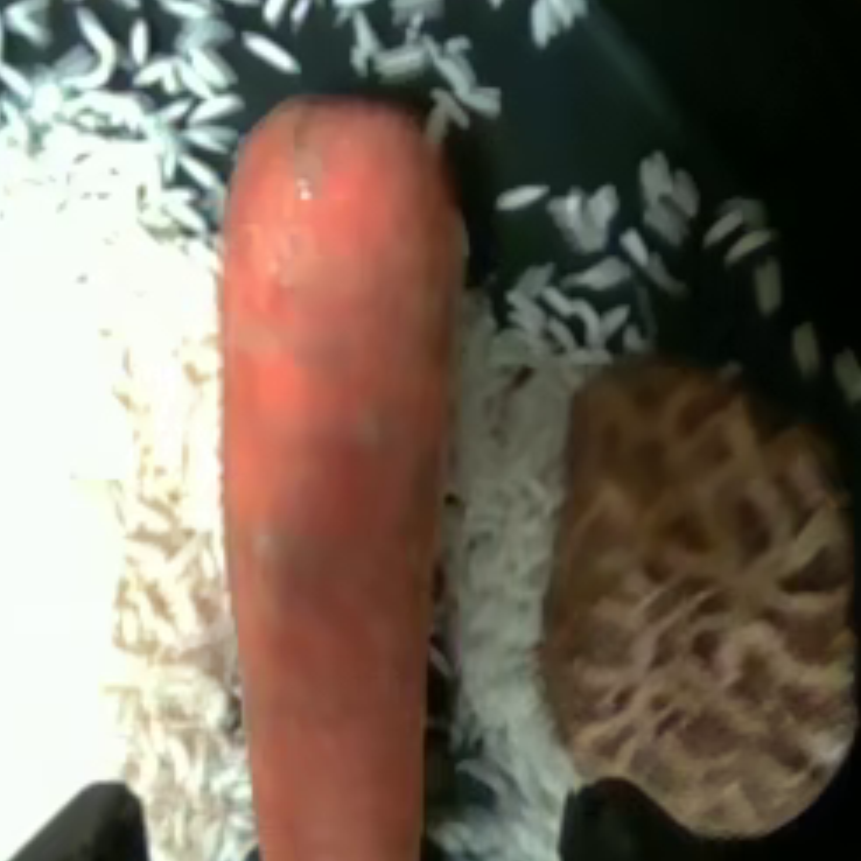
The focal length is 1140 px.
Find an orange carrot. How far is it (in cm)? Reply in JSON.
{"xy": [344, 257], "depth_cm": 12.7}
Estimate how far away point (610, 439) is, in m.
0.143
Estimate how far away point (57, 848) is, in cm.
7.9
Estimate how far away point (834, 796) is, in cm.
16.0
